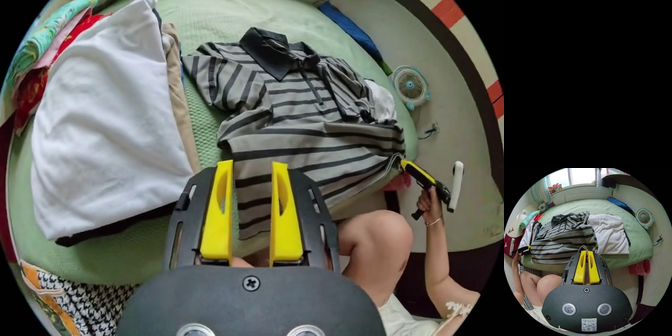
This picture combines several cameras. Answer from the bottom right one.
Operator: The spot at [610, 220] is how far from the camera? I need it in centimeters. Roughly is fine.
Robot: About 27 cm.
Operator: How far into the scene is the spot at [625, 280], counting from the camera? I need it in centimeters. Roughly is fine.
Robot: About 57 cm.
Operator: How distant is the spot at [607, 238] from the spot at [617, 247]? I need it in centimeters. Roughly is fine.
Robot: About 7 cm.
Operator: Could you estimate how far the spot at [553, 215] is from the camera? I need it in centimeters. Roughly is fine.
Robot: About 46 cm.
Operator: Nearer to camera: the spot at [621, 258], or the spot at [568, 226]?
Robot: The spot at [621, 258].
